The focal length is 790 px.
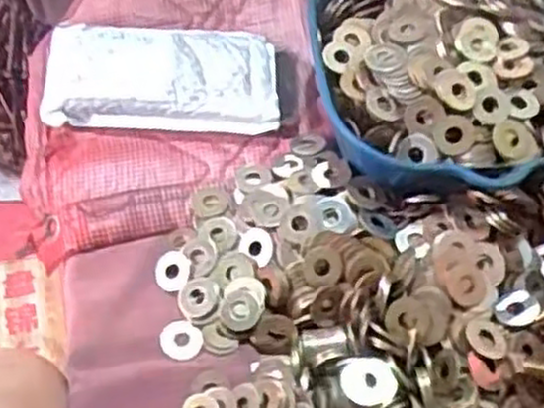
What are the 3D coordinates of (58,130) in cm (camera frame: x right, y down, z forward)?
(-14.6, -5.0, 53.1)

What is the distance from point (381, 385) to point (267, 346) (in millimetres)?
72

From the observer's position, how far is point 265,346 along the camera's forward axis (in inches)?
18.64

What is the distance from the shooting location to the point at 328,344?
464mm

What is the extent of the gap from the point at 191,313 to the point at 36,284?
541mm

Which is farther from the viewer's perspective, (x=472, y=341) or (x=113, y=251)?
(x=113, y=251)

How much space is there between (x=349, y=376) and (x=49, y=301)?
615 mm

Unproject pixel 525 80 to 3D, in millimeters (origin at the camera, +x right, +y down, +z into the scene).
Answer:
(160, -79, 513)

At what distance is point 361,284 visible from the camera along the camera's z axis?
0.47 m

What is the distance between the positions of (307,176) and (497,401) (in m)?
0.18

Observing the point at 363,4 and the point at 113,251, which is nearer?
the point at 113,251

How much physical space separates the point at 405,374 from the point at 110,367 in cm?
17.0

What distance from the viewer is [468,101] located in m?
0.49

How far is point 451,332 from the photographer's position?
1.500ft

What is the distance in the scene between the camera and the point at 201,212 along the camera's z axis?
0.52 m

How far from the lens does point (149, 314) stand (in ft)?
1.60

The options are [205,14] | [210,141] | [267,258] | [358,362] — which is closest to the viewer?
[358,362]

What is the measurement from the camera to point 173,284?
49.3cm

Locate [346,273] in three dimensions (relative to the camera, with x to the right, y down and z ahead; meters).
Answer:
(0.044, 0.041, 0.480)

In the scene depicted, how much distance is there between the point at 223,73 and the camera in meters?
0.56

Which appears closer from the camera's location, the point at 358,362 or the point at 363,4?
the point at 358,362

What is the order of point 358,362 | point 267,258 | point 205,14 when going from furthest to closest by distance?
point 205,14, point 267,258, point 358,362

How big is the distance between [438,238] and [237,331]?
0.13m
